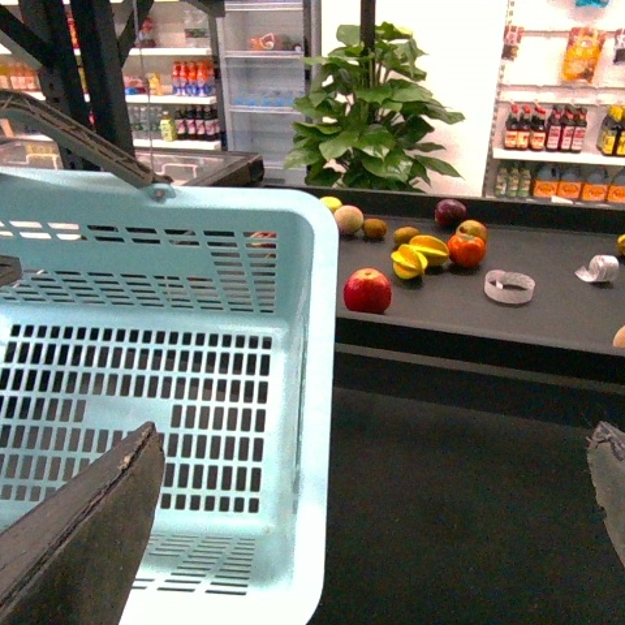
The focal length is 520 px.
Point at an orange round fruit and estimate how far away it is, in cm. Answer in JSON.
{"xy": [468, 249], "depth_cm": 118.1}
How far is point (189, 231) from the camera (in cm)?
35.7
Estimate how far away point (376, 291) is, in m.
0.989
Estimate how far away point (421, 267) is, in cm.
113.8
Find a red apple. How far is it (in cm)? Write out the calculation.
Location: (367, 291)
Edge pixels: (344, 290), (391, 290)
Apparent span = 391 − 344 = 47 px
True span ≈ 9.0 cm
Distance = focal length × true span / apparent span = 520 × 9.0 / 47 = 99.6 cm
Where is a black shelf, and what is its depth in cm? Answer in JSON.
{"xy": [530, 319], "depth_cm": 98.4}
